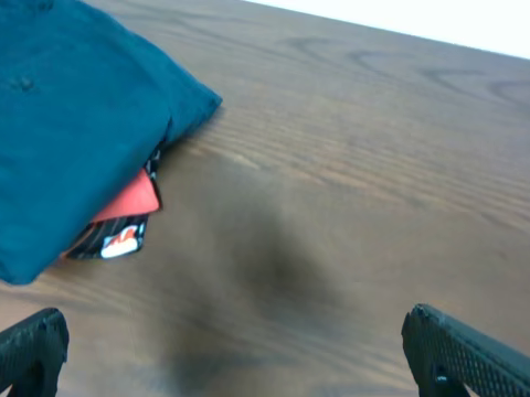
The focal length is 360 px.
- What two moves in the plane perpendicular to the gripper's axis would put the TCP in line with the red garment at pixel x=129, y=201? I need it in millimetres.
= left 93, down 67
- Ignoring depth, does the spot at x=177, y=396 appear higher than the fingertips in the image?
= no
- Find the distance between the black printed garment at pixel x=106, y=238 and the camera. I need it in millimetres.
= 315
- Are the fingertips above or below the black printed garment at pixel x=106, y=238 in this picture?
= below
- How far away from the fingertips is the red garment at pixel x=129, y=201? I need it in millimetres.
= 239
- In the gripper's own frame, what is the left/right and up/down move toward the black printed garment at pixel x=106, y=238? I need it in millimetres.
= left 114, down 98
